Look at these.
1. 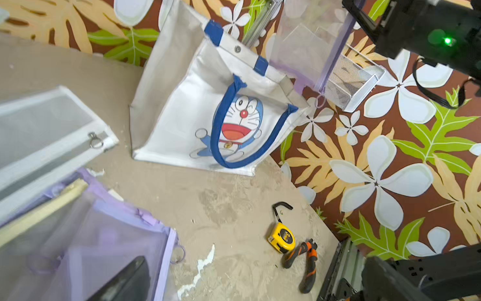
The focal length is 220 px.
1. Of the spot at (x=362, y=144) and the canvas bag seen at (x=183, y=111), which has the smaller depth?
The canvas bag seen at (x=183, y=111).
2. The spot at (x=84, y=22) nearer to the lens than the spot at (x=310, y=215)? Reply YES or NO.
YES.
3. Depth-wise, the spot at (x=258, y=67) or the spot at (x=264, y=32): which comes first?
The spot at (x=258, y=67).
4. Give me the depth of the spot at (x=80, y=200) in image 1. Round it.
~31 centimeters.
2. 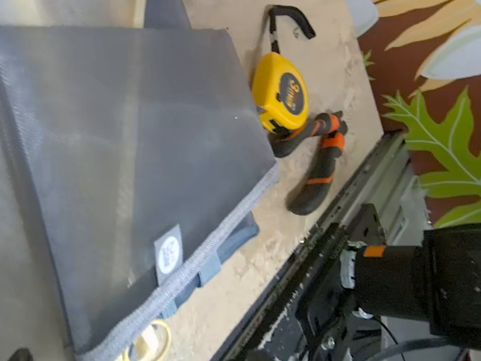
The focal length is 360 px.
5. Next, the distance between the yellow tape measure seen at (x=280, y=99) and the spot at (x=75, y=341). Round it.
~24 centimeters.
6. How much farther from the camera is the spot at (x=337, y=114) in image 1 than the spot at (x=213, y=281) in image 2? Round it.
43 centimeters.
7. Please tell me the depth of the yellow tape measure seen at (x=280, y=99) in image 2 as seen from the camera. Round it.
~31 centimeters.
